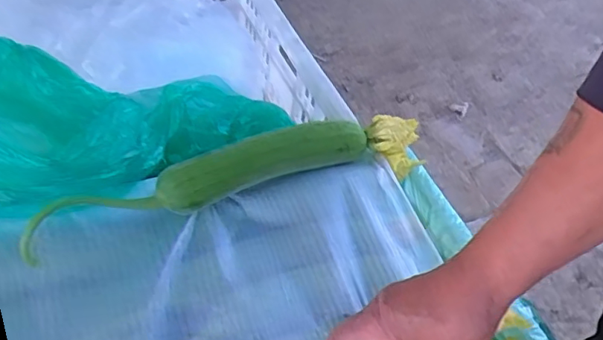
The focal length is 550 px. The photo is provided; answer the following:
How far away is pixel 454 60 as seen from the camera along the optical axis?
1.436 metres

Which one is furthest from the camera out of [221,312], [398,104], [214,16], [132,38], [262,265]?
[398,104]

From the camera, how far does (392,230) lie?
22.20 inches

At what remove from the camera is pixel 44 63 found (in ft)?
1.915

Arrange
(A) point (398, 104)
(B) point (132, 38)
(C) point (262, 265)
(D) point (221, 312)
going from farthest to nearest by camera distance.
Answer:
(A) point (398, 104), (B) point (132, 38), (C) point (262, 265), (D) point (221, 312)

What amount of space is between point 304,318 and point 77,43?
1.504 feet

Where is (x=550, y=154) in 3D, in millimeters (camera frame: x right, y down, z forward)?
(162, -10, 356)

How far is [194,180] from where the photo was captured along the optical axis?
0.504 metres

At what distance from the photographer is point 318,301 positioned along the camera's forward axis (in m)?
0.489

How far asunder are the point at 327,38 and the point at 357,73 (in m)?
0.144

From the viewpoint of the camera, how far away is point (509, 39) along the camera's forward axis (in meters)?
1.521

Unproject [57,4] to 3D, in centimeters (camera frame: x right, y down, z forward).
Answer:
(-32.2, -21.9, 72.3)

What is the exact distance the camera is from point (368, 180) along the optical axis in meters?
0.576

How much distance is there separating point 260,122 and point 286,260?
173mm

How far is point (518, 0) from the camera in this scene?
5.432 feet

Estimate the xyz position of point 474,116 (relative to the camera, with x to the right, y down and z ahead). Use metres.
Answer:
(0.417, -0.128, 1.317)

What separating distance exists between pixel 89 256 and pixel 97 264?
11 millimetres

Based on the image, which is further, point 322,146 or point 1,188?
point 322,146

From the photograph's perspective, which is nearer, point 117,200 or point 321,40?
point 117,200

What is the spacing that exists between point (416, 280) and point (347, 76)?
102.9 centimetres

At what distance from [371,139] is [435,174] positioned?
2.073ft

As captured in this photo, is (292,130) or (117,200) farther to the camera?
(292,130)

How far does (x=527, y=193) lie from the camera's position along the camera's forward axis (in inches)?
14.25
